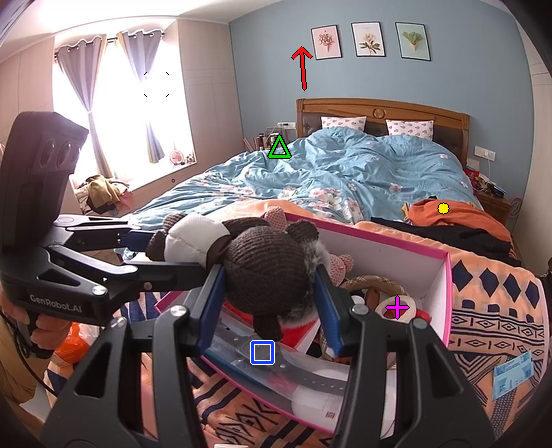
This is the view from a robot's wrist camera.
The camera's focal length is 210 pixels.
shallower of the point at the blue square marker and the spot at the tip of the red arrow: point at the blue square marker
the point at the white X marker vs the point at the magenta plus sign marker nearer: point at the magenta plus sign marker
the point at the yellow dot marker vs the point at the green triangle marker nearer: point at the yellow dot marker
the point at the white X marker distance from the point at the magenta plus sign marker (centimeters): 280
